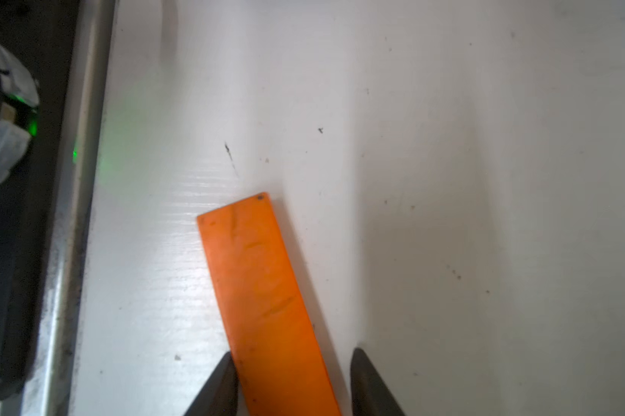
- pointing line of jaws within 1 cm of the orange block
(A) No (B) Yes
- (A) No
